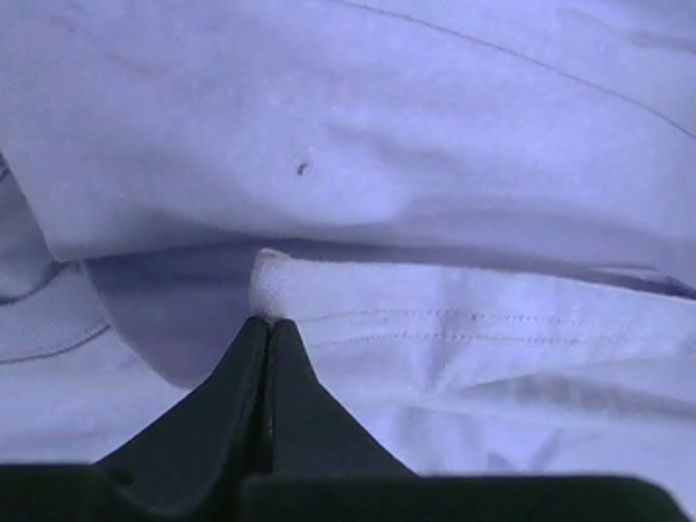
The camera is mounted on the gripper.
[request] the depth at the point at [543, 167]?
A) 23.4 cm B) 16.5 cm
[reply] A) 23.4 cm
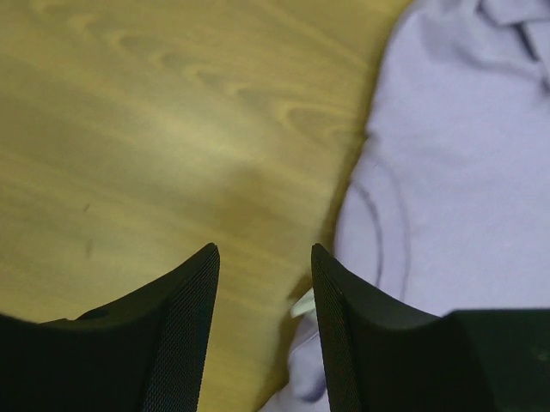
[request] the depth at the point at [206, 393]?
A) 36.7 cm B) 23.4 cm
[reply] B) 23.4 cm
